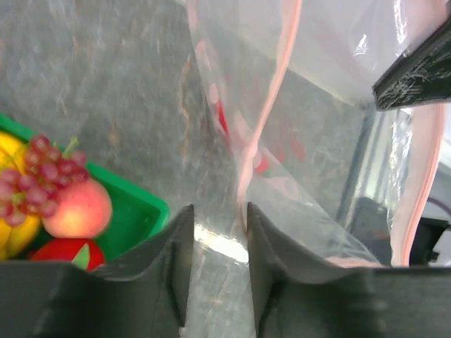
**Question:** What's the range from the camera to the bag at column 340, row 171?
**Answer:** Around 50.7 cm

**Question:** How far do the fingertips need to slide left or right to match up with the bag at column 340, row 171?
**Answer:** Right by 20.7 cm

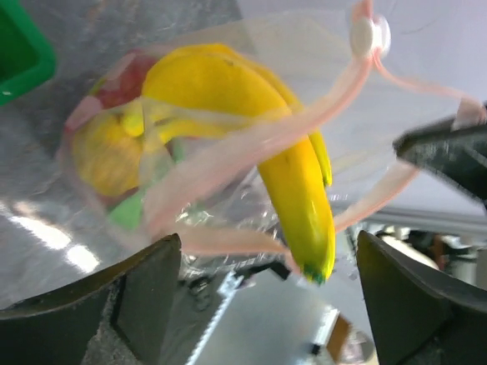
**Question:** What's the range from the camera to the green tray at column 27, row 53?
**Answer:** Around 24.1 cm

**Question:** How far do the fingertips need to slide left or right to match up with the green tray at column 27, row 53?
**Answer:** Left by 18.0 cm

